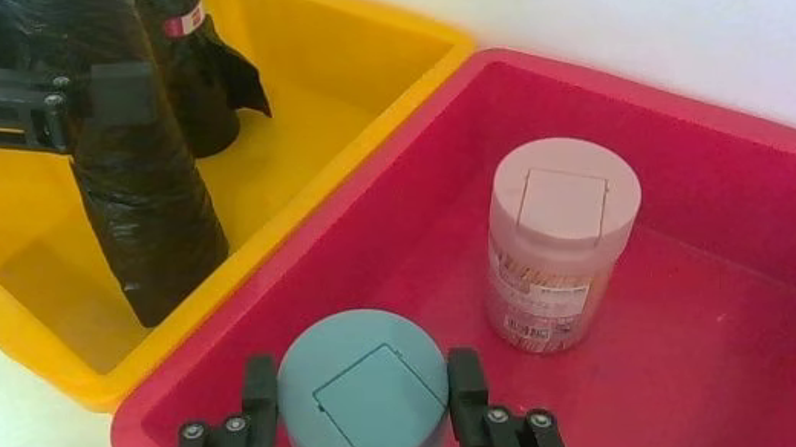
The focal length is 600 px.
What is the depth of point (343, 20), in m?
0.337
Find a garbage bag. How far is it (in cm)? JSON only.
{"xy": [55, 2], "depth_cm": 18.6}
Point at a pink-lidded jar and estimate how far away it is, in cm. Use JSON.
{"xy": [567, 195], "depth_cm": 20.7}
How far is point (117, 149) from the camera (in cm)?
23.0
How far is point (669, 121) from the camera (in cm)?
25.0
